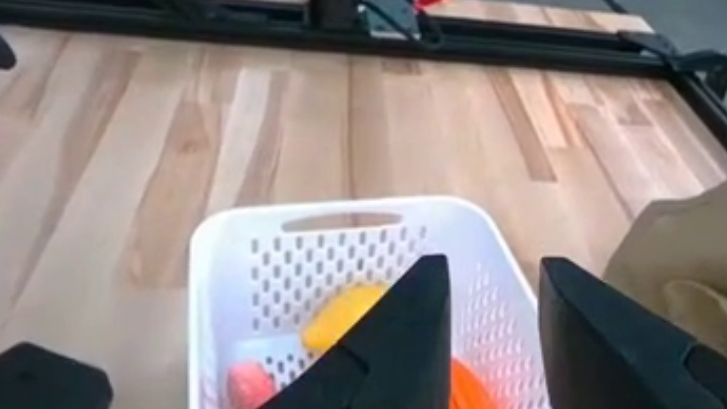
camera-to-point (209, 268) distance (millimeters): 339
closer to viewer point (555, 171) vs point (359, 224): point (359, 224)
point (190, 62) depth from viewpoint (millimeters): 639
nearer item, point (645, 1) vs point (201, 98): point (201, 98)
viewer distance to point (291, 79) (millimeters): 632
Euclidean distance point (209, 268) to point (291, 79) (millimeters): 327
